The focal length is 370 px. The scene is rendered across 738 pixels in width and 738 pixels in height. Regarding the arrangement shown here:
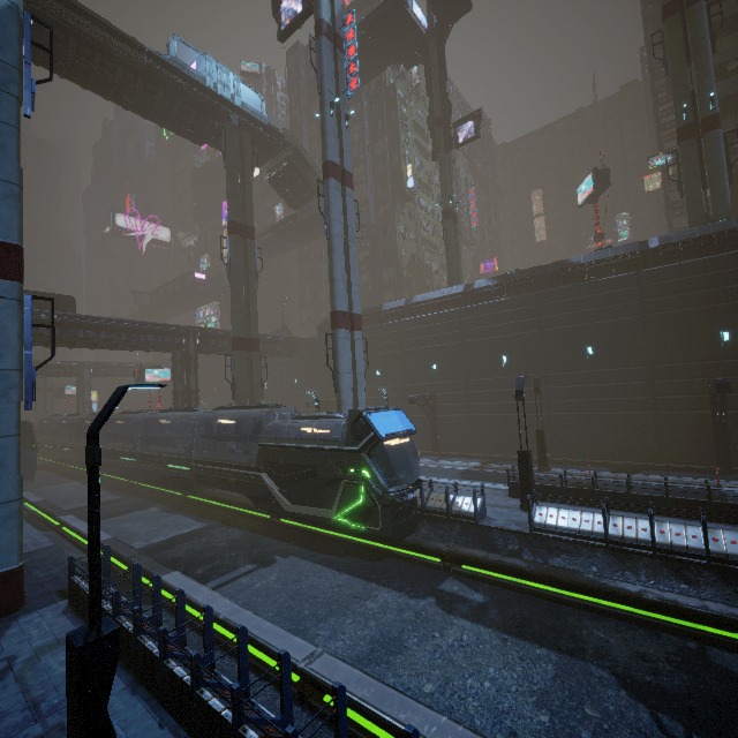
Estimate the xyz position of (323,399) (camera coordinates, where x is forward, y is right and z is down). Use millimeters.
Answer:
(40344, -4980, 3341)

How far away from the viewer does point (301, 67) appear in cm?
5888

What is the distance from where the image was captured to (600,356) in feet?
80.4

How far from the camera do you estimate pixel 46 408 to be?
65312 millimetres

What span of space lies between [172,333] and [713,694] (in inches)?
1378

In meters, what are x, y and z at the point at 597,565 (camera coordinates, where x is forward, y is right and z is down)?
(11.61, 7.20, 6.19)

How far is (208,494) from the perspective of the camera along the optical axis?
23.2 metres

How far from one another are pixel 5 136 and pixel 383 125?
48.8m

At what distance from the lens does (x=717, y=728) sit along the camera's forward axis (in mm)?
6668

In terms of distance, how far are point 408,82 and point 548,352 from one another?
163 feet

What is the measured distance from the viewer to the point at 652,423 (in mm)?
22609

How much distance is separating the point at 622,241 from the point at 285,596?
83.4 meters

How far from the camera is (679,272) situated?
2191 centimetres

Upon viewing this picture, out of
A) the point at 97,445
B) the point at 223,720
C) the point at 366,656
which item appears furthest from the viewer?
the point at 366,656

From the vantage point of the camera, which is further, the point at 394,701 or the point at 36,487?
the point at 36,487

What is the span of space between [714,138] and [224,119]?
3615 cm

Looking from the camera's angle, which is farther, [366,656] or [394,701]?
[366,656]

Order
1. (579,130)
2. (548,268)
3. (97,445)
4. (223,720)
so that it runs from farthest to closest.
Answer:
1. (579,130)
2. (548,268)
3. (223,720)
4. (97,445)

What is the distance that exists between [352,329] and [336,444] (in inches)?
358

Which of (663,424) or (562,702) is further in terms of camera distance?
(663,424)

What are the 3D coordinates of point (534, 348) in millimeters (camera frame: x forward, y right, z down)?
(27078, 12143, -1481)

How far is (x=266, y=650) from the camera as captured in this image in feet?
27.9

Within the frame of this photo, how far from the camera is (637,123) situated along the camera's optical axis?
70.6 m
